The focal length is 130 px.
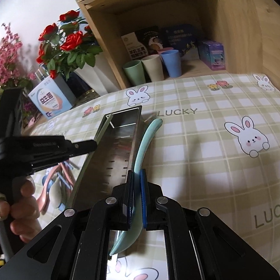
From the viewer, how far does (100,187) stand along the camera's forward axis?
0.716ft

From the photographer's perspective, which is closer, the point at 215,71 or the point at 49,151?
the point at 49,151

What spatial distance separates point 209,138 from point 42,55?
1.757 ft

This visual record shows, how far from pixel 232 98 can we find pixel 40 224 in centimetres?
55.1

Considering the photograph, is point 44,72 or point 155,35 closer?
point 155,35

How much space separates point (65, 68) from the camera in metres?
0.393

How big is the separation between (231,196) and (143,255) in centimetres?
14.1

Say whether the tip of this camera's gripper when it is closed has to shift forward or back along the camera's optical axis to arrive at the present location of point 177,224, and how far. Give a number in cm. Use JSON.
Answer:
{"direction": "back", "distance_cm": 7.3}

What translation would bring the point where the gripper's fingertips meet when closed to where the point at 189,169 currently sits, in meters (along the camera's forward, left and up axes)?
(0.063, -0.079, -0.005)

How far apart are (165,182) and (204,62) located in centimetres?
60.0

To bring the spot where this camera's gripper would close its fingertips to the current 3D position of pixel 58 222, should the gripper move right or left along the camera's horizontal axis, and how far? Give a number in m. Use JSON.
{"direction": "left", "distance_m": 0.041}

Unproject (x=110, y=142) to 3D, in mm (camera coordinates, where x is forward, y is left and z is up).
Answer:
(295, 66, -6)

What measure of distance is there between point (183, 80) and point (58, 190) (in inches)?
17.90

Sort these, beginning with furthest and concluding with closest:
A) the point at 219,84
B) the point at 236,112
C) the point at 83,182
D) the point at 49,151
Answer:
the point at 219,84
the point at 236,112
the point at 83,182
the point at 49,151

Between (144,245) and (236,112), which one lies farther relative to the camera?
(236,112)

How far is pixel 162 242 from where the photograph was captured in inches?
5.18

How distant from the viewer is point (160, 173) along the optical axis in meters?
0.204

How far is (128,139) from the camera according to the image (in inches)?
11.18

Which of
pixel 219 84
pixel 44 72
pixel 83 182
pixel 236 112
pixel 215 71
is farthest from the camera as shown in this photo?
pixel 44 72

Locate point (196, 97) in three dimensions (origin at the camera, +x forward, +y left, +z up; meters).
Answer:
(0.306, -0.146, 0.110)

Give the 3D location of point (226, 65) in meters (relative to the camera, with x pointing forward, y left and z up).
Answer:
(0.385, -0.344, 0.297)

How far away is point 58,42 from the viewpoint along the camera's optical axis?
0.259 metres

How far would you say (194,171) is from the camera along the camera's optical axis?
0.186m

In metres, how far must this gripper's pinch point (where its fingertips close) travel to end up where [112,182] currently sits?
0.110

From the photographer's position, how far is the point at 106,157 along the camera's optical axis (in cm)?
26.9

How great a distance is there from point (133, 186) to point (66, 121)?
503 mm

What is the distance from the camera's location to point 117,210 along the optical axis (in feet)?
0.231
